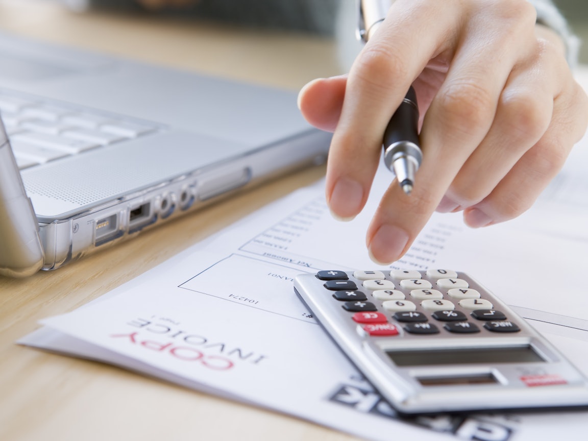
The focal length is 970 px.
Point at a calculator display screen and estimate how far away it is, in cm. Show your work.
Position in the image: (465, 356)
Edge pixels: (390, 357), (542, 359)
Span in the image = sqrt((542 - 390)^2 + (359 - 357)^2) = 152 px
Actual span ≈ 4.5 cm
Depth = focal length * actual span / span in the image = 970 * 4.5 / 152 = 28.7 cm
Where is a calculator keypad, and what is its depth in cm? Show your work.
Position in the image: (415, 302)
Edge pixels: (316, 276), (519, 327)
Span in the image = sqrt((519 - 316)^2 + (327 - 276)^2) = 209 px
Actual span ≈ 6.7 cm
Depth = focal length * actual span / span in the image = 970 * 6.7 / 209 = 31.1 cm
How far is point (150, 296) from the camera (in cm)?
31.6
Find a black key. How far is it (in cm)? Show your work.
Position in the image: (488, 314)
Edge pixels: (471, 313), (506, 316)
Span in the image = sqrt((506 - 471)^2 + (316 - 313)^2) = 35 px
Actual span ≈ 1.1 cm
Depth = focal length * actual span / span in the image = 970 * 1.1 / 35 = 30.5 cm
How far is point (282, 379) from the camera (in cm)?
27.8
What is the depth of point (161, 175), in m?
0.374
